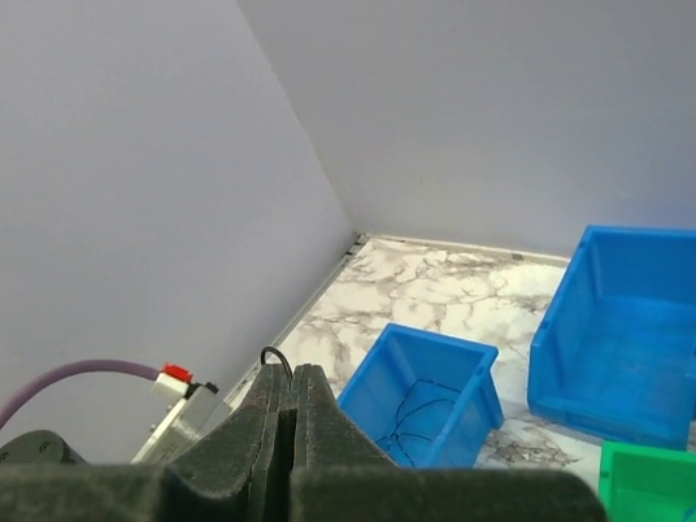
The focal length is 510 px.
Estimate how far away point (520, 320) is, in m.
0.726
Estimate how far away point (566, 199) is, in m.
0.700
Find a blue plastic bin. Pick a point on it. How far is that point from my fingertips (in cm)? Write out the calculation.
Where the fingertips would meet: pixel (295, 375), depth: about 14.9 cm
Blue plastic bin: pixel (421, 395), depth: about 70.2 cm
Ahead = object depth - fingertip depth = 70.2 - 14.9 = 55.3 cm
Right of the fingertips: about 15.0 cm
Down from the fingertips: about 10.1 cm
Distance = sqrt(ahead^2 + right^2 + down^2) = sqrt(55.3^2 + 15.0^2 + 10.1^2) = 58.2 cm
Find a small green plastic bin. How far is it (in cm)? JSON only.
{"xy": [648, 486], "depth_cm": 49.3}
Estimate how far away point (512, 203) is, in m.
0.766
